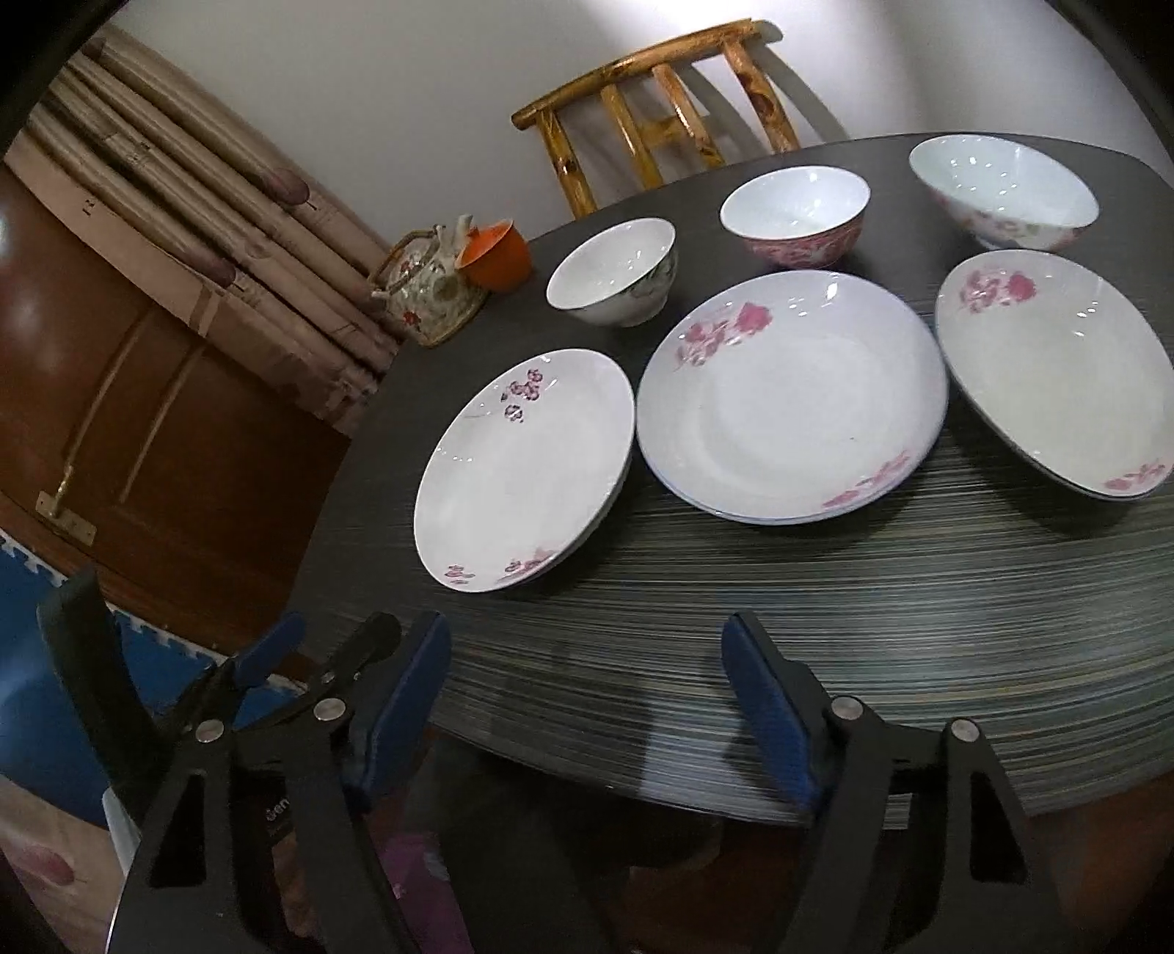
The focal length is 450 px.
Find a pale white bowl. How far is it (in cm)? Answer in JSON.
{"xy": [527, 468], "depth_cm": 31.8}
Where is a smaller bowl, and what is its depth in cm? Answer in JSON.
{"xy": [609, 260], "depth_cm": 34.4}
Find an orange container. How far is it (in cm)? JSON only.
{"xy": [495, 260], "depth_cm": 45.1}
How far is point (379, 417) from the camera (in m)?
0.538
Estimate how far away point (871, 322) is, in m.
0.199
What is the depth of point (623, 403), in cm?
26.1
